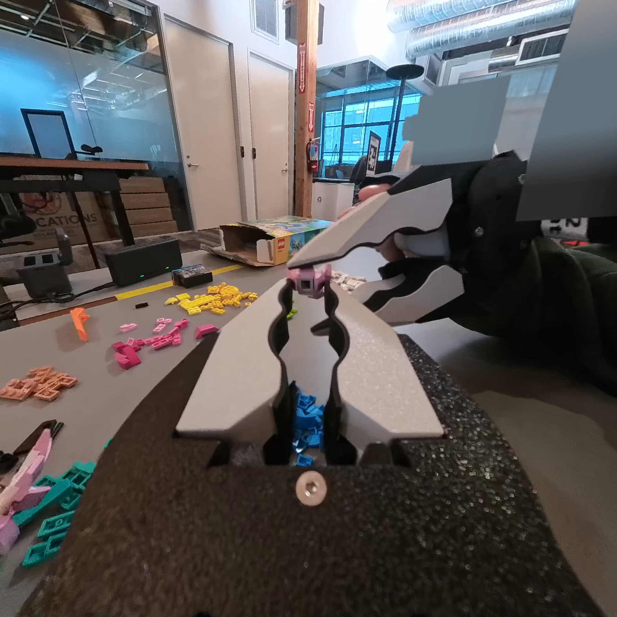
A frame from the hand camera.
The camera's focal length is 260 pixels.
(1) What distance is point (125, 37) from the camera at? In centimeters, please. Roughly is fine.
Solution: 278cm.
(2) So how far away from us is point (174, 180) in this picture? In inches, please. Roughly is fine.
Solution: 142in.
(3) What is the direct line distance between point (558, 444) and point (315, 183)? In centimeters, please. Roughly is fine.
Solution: 495cm.
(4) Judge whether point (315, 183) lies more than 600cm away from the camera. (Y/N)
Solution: N.
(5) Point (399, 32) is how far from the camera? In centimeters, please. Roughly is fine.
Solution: 392cm.
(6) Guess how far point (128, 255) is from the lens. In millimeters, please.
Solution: 424mm.
